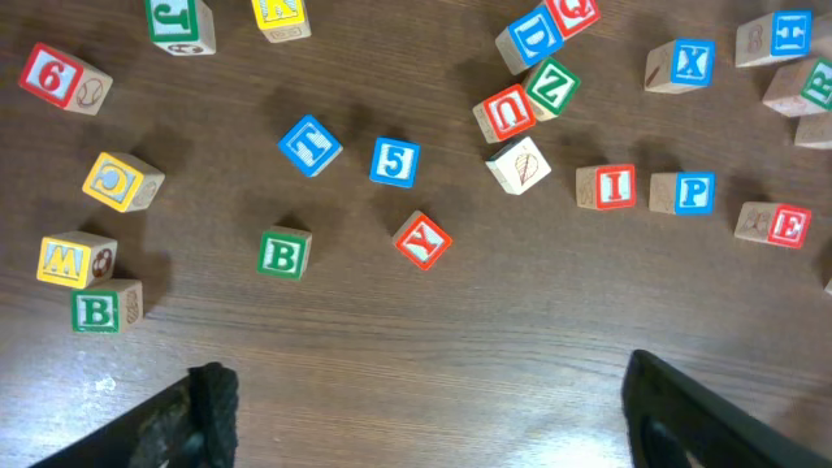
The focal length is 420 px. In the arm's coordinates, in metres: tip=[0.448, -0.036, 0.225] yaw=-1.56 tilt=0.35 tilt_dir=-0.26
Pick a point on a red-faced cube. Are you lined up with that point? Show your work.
Red-faced cube: at (423, 241)
Going straight down, the gripper lands at: (386, 243)
Offset right in the image ~ 0.025 m
Offset up in the image ~ 0.006 m
Image right, in the arm's axes = (cos(yaw), sin(yaw)) = (cos(-1.56), sin(-1.56)) = (0.011, -1.000)
Image up, in the arm's axes = (-sin(yaw), cos(yaw)) = (1.000, 0.011)
Move = offset right * image right + offset up * image up = 0.025 * (0.011, -1.000) + 0.006 * (1.000, 0.011) = (0.006, -0.025) m
Target = tip + move = (0.448, -0.036) + (0.006, -0.025) = (0.454, -0.061) m
Distance to move = sqrt(0.006**2 + (-0.025)**2) = 0.026 m
Lined up (within 0.02 m)? 0.026 >= 0.02, so no
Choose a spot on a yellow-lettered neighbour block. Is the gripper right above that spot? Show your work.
Yellow-lettered neighbour block: at (122, 183)
Going straight down, the gripper lands at: (386, 243)
Offset right in the image ~ -0.173 m
Offset up in the image ~ 0.045 m
Image right, in the arm's axes = (cos(yaw), sin(yaw)) = (cos(-1.56), sin(-1.56)) = (0.011, -1.000)
Image up, in the arm's axes = (-sin(yaw), cos(yaw)) = (1.000, 0.011)
Move = offset right * image right + offset up * image up = -0.173 * (0.011, -1.000) + 0.045 * (1.000, 0.011) = (0.043, 0.173) m
Target = tip + move = (0.448, -0.036) + (0.043, 0.173) = (0.491, 0.137) m
Distance to move = sqrt(0.043**2 + 0.173**2) = 0.178 m
Lined up (within 0.02 m)? 0.178 >= 0.02, so no
